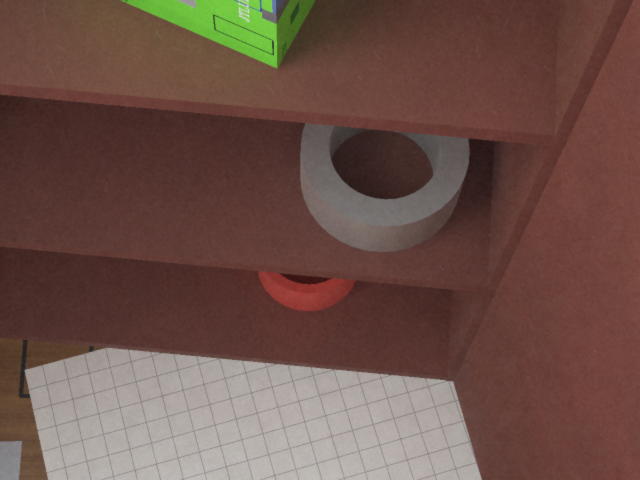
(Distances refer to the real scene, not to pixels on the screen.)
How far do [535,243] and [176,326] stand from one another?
0.439 m

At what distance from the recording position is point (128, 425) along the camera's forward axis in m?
1.065

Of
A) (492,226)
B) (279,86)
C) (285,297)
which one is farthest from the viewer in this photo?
(285,297)

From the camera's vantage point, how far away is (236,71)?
25.46 inches

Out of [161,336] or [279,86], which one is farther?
[161,336]

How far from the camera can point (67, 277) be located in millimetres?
1101

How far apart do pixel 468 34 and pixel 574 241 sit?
0.124 meters

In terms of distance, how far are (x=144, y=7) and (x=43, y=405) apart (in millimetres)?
514

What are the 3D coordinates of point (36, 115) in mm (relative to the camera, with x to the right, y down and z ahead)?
(-205, -90, 897)

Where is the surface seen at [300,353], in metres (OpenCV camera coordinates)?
(-0.017, 0.099, 1.080)

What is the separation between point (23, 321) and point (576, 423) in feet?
1.779

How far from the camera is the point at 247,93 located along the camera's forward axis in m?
0.642

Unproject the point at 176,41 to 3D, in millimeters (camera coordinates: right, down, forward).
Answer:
(-76, -104, 652)

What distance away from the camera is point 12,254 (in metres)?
1.107

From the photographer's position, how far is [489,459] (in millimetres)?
1003

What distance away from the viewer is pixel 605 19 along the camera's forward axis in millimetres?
536

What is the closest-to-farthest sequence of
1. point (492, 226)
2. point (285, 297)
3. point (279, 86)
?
1. point (279, 86)
2. point (492, 226)
3. point (285, 297)

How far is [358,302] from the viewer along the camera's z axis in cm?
109.8

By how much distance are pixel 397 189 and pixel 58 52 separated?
30.8 centimetres

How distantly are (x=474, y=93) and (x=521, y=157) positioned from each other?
0.380ft

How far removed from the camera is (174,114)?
0.899 meters

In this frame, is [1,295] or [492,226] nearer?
[492,226]
